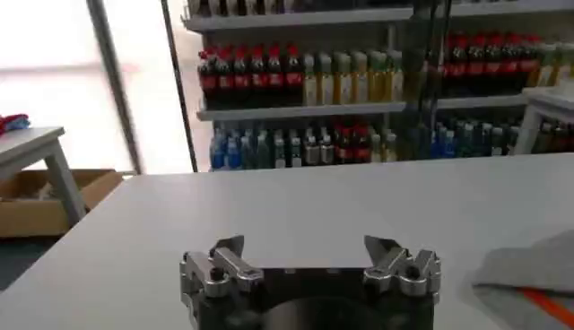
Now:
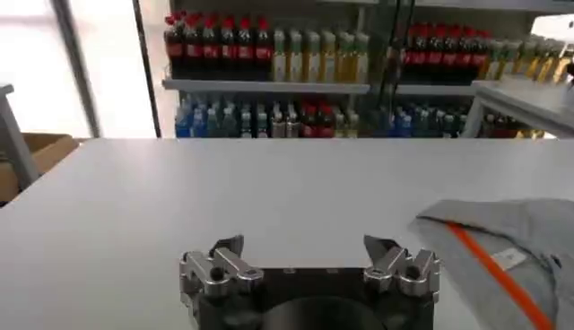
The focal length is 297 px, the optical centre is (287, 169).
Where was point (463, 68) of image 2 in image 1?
[510, 76]
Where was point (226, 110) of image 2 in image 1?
[259, 137]
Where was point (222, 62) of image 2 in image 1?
[254, 90]
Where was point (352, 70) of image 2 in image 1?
[385, 88]
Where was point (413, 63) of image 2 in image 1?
[452, 75]
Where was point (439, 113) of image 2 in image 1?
[485, 126]
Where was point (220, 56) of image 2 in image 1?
[251, 85]
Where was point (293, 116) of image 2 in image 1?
[327, 139]
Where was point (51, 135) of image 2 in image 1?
[97, 171]
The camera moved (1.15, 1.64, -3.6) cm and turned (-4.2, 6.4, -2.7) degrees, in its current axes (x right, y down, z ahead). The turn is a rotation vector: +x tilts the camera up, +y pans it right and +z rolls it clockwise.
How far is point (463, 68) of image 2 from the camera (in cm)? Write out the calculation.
In image 1: (510, 76)
Lens distortion: small
With the camera's turn undone = (510, 76) rotated by (4.2, -6.4, 2.7) degrees = (471, 69)
Parallax in x = 471 - 463 = 8 px, too small to triangulate
Depth ≈ 134.2 cm
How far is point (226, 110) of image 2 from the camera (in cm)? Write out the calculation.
In image 1: (259, 137)
Lens distortion: small
With the camera's turn undone = (259, 137) rotated by (4.2, -6.4, 2.7) degrees = (227, 112)
Parallax in y = 112 - 110 = 2 px, too small to triangulate
Depth ≈ 132.3 cm
